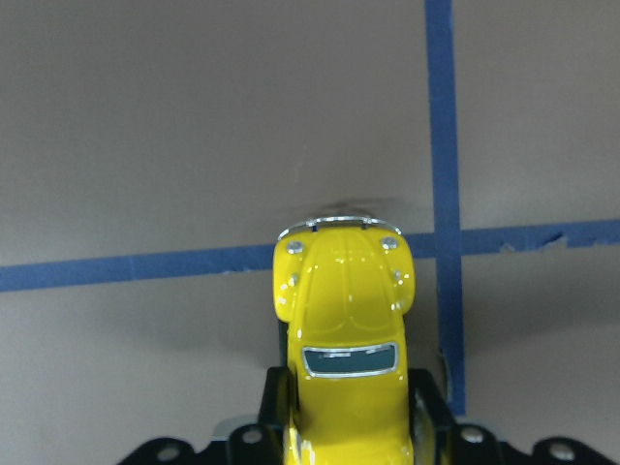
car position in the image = (345, 329)
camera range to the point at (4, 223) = 173 mm
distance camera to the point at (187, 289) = 179 mm
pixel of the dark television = No dark television visible
